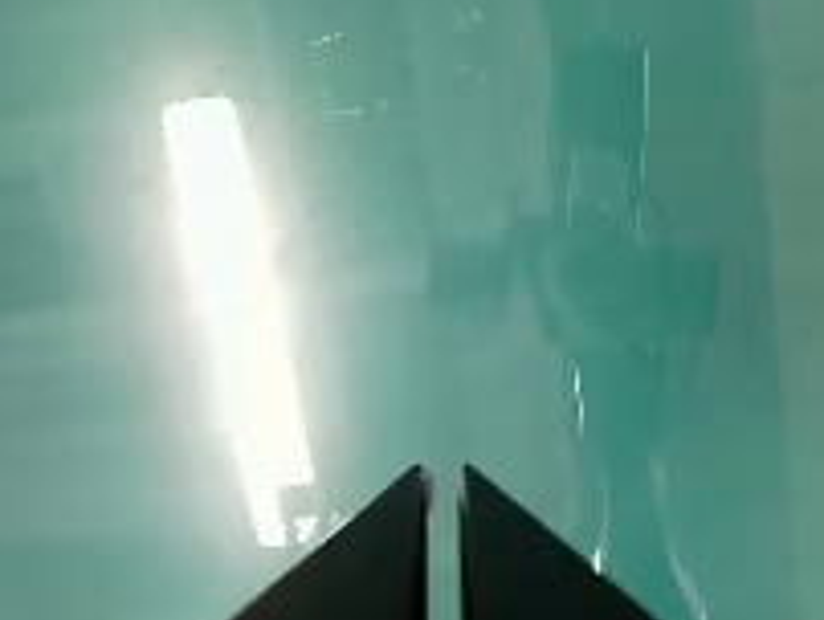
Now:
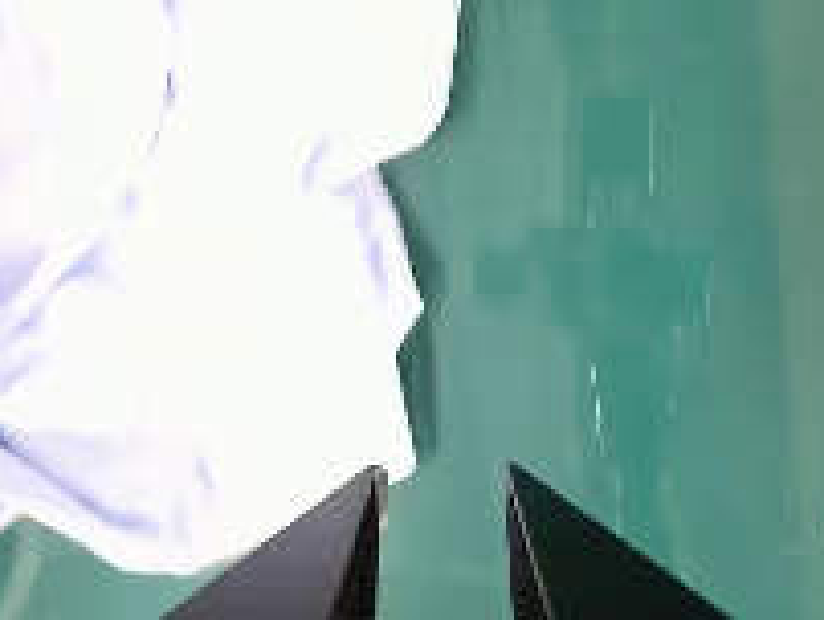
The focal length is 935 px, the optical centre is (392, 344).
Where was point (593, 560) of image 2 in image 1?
on the gripper
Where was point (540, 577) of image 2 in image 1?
on the gripper
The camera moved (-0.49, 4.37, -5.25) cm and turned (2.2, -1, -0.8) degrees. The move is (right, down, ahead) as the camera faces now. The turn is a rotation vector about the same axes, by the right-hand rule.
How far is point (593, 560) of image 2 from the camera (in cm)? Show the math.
Match in image 1: it moves with the camera, so can't triangulate
Depth by eye ~ 12.3 cm
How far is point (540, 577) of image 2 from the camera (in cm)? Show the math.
Match in image 1: it moves with the camera, so can't triangulate
Depth by eye ~ 12.9 cm
